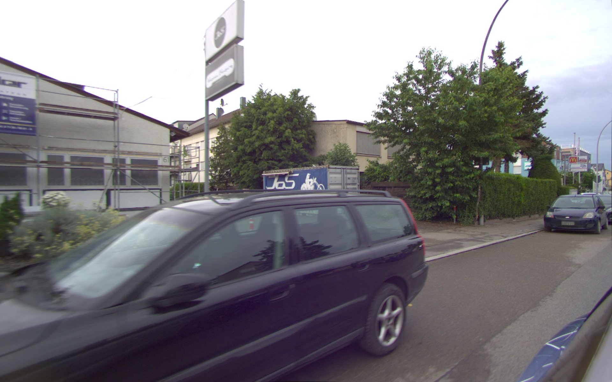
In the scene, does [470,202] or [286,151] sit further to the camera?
[286,151]

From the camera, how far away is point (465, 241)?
913cm

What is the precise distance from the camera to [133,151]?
1430 centimetres

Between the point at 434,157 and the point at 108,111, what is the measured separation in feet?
45.3

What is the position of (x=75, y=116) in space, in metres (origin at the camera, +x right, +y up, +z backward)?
(-9.22, 2.79, -12.89)

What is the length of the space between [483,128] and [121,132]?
1549cm

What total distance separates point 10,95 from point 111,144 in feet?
11.7

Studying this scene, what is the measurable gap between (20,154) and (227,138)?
1648 cm

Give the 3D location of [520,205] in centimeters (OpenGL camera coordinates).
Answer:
(1148, -93, -1659)

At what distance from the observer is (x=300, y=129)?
22.4m

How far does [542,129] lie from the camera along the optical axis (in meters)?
23.3

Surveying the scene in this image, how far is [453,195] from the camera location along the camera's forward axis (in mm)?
12810

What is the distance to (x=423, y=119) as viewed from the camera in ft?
45.7

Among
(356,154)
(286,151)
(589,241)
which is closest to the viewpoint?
(589,241)

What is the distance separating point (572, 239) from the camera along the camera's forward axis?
9818mm

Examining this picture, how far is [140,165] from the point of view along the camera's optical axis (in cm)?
1352

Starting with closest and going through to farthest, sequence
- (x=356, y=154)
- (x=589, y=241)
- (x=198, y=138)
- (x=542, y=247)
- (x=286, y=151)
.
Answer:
(x=542, y=247) → (x=589, y=241) → (x=286, y=151) → (x=356, y=154) → (x=198, y=138)

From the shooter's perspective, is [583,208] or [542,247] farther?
[583,208]

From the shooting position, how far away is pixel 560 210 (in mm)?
12415

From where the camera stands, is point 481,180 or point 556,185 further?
point 556,185

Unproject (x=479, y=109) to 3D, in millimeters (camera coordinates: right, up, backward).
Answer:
(6371, 2683, -11370)

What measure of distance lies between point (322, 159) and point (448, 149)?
10.2m

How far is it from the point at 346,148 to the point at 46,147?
45.6 feet
